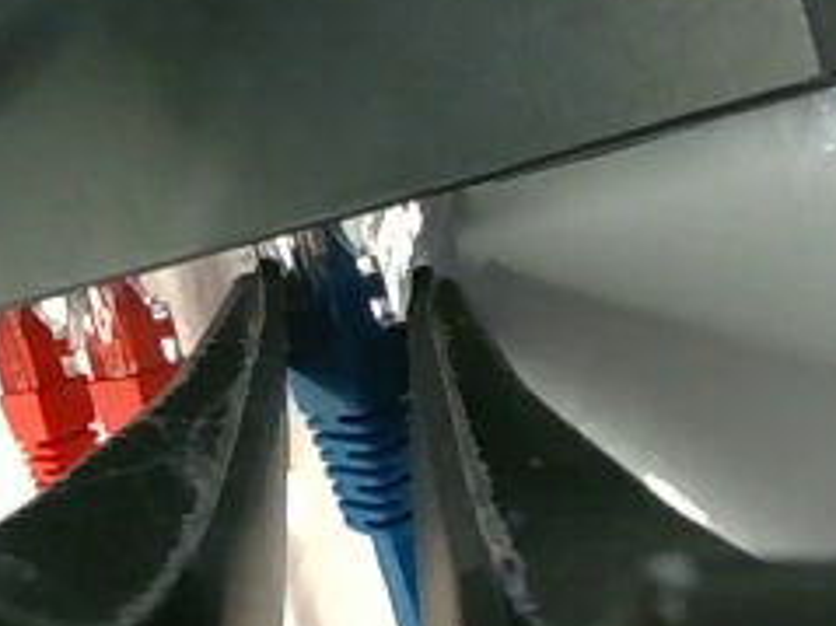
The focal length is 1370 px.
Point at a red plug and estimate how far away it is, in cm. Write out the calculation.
Location: (134, 344)
Edges: (90, 360), (173, 348)
Size in the image = √((173 - 90)² + (360 - 348)²) = 84 px
Actual size ≈ 1.1 cm
Depth = focal length · actual size / size in the image = 1370 · 1.1 / 84 = 17.9 cm
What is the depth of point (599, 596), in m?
0.070
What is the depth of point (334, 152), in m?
0.124
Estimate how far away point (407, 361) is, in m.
0.147
